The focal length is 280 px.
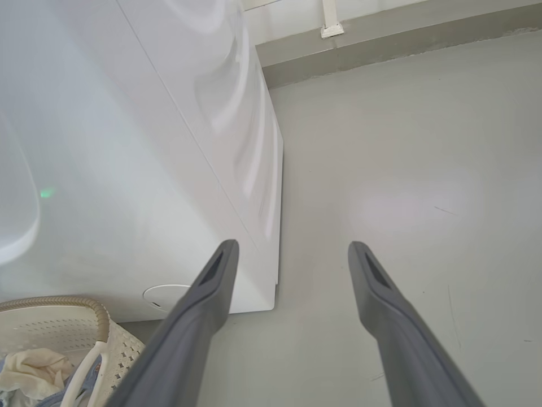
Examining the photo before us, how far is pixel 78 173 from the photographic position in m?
0.203

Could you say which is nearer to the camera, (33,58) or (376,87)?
(33,58)

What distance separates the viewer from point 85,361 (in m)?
0.277

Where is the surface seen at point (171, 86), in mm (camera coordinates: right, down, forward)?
(-75, -88, 212)

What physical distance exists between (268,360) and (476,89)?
710mm

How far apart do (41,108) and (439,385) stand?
8.76 inches

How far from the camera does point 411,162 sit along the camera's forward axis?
20.30 inches

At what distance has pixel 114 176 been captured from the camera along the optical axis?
20.3cm

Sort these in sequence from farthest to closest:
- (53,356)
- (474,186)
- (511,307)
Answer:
(474,186) > (53,356) > (511,307)

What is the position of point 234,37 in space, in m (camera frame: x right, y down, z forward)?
(-0.051, -0.233, 0.389)

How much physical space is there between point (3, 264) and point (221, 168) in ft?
0.893

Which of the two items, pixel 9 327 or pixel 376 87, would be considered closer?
pixel 9 327

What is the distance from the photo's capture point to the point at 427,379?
55mm

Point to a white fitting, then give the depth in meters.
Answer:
(331,25), 0.833 meters

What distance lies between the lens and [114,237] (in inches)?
10.24

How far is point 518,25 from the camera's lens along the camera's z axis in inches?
27.65

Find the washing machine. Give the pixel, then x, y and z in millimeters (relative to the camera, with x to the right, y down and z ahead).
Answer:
[121, 169], at (-103, -24, 197)

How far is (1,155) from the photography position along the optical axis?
8.48 inches

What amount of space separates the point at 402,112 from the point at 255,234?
0.493 meters
